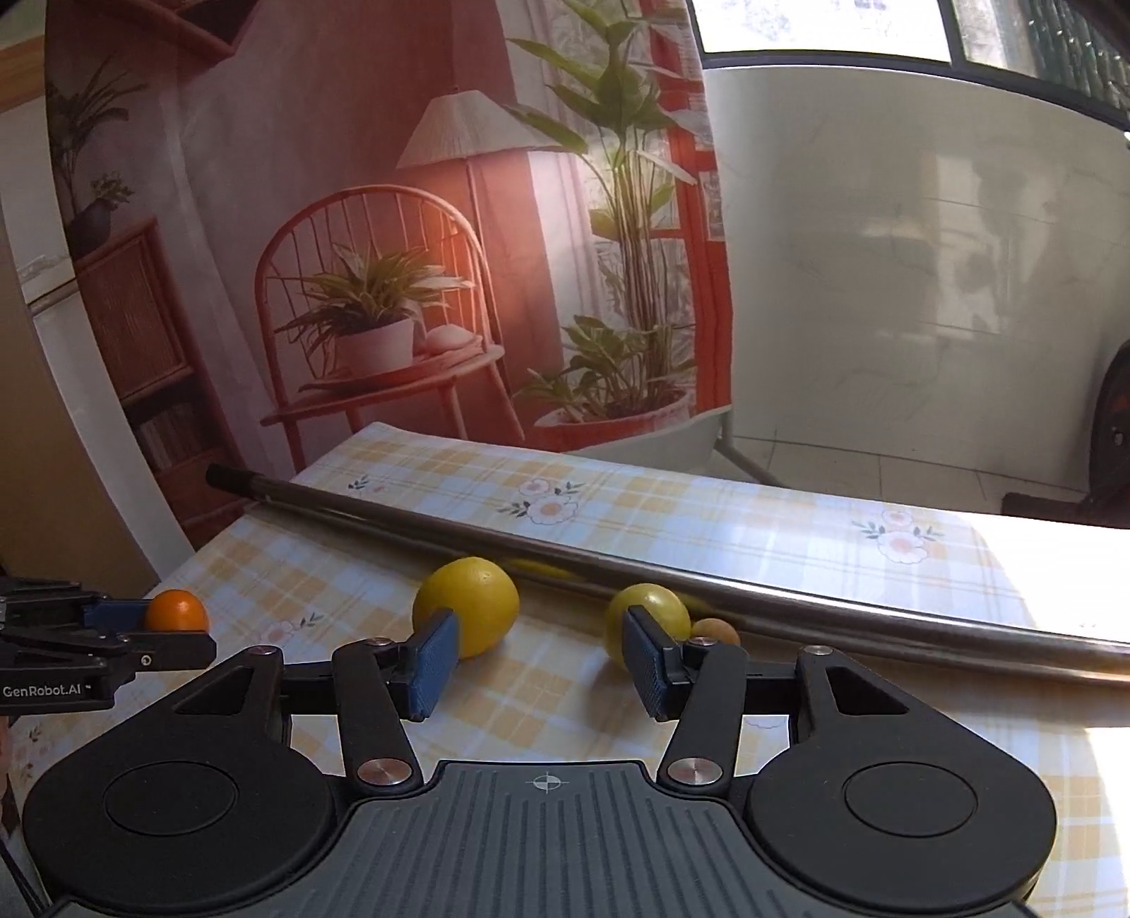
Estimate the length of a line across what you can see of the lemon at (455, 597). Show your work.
Real size ≈ 5.5 cm
Opposite edges: (426, 578), (508, 631)
Size in pixels = √((508 - 426)² + (631 - 578)²) = 98 px
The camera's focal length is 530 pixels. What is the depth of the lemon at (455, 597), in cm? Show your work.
Distance = focal length × real size / size in pixels = 530 × 5.5 / 98 = 29.7 cm
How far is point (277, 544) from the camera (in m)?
0.439
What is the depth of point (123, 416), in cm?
77.3
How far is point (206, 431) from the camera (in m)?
0.841
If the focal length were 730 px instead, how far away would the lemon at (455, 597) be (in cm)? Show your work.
Distance = focal length × real size / size in pixels = 730 × 5.5 / 98 = 41.0 cm
